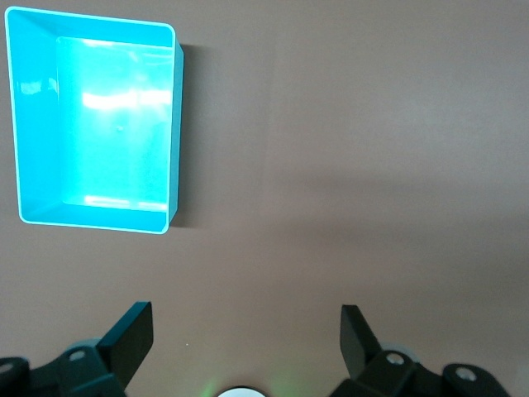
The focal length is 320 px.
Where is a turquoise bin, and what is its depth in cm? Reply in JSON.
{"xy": [96, 80], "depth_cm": 57.0}
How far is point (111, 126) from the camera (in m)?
0.588
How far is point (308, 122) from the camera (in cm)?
59.7
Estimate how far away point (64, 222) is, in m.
0.530
